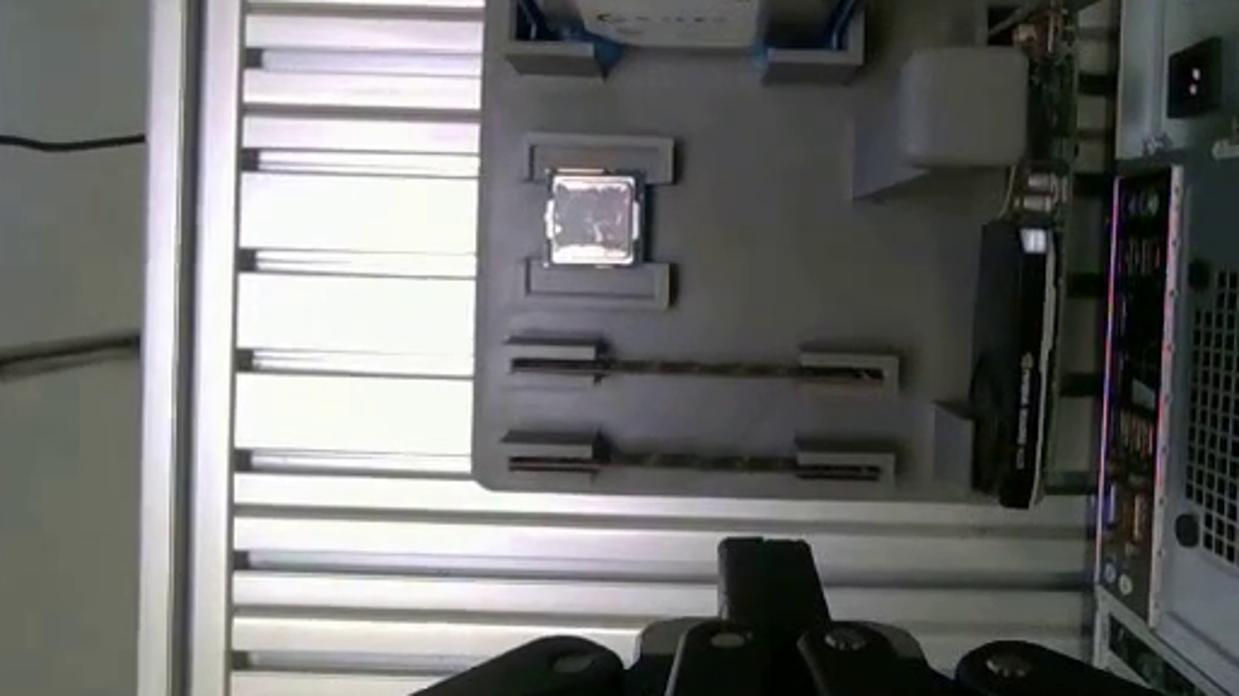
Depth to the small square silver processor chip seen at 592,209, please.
35.3 centimetres.
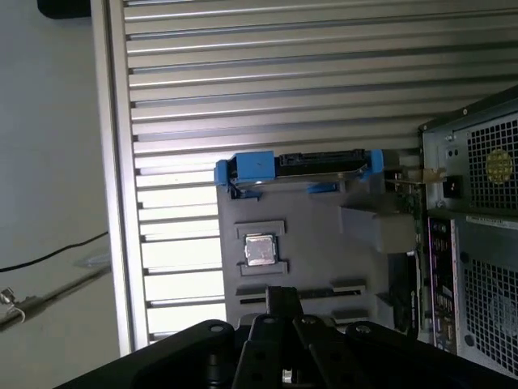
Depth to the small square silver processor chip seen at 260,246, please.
36.1 centimetres.
